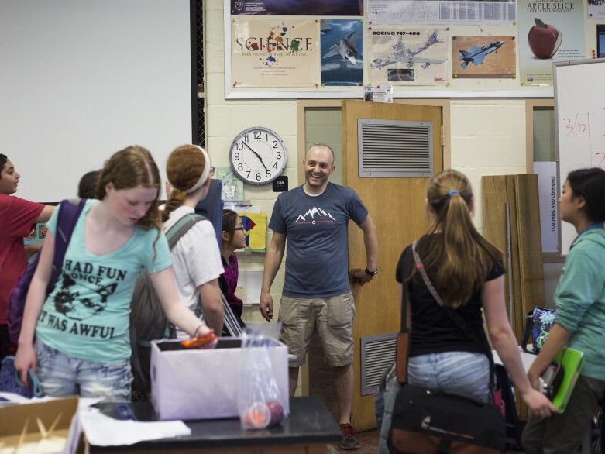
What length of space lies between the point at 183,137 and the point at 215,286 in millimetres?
2005

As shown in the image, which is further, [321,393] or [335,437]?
[321,393]

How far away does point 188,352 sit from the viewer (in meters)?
1.71

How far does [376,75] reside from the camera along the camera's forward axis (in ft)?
13.8

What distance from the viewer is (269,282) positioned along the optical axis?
3.82 meters

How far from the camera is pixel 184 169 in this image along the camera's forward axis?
7.50 ft

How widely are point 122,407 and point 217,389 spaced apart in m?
0.28

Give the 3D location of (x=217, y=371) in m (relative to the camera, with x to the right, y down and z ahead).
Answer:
(-0.22, 0.37, 1.73)

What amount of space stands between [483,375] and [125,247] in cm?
111

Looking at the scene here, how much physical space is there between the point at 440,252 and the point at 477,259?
11cm

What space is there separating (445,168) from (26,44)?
2.62 meters

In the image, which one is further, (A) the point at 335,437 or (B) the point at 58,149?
(B) the point at 58,149

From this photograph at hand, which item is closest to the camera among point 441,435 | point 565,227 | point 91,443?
point 91,443

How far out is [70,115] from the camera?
3.97 m

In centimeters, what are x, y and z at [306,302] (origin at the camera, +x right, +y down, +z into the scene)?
(2, 41, 366)

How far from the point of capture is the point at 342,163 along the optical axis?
3924 mm

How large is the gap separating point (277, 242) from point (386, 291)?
2.32ft

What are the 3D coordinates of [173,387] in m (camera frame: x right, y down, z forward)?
(-0.33, 0.41, 1.72)

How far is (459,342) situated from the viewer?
6.58ft

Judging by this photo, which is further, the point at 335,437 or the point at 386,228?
the point at 386,228

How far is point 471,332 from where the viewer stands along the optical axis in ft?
6.58

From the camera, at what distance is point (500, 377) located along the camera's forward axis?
263 centimetres

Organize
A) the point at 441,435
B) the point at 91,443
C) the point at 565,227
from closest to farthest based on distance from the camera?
the point at 91,443 → the point at 441,435 → the point at 565,227
